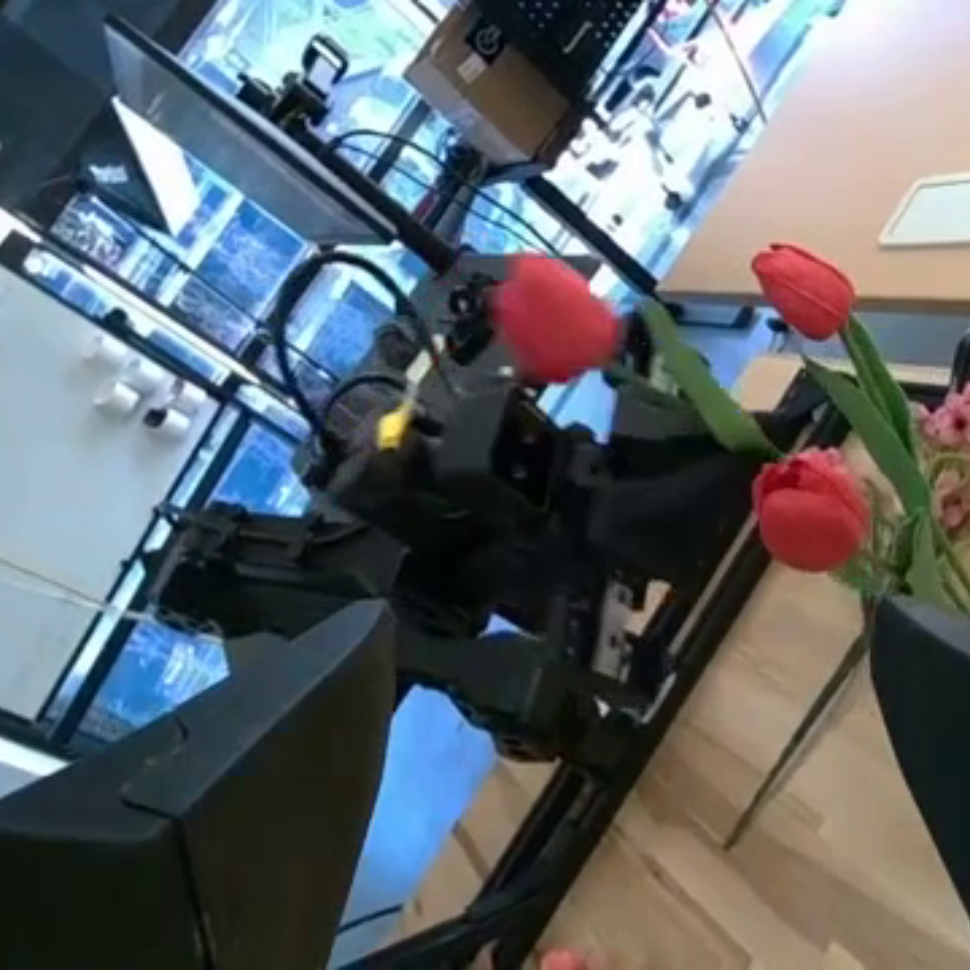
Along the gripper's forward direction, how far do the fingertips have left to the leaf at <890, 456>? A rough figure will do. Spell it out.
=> twenty-eight centimetres
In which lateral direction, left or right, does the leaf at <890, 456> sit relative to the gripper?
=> right
